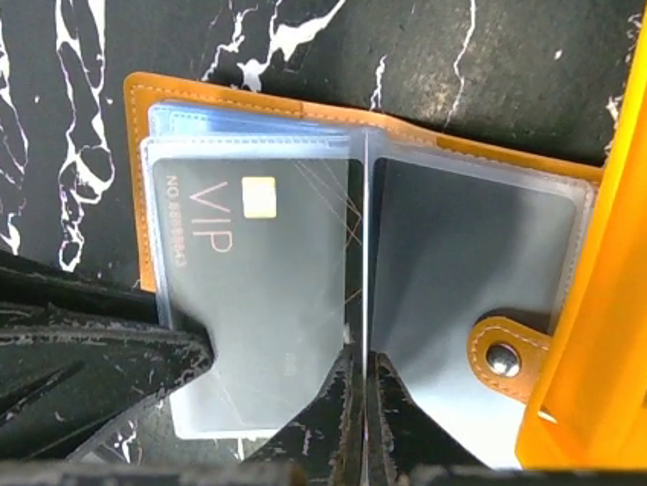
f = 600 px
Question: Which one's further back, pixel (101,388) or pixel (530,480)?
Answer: pixel (101,388)

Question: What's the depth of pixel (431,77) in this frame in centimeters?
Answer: 15.9 centimeters

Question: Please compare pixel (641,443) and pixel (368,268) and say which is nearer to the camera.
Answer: pixel (641,443)

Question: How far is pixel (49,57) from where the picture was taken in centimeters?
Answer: 23.2 centimeters

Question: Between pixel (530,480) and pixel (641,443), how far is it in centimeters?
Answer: 12.1 centimeters

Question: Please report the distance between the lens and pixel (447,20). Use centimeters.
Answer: 15.3 centimeters

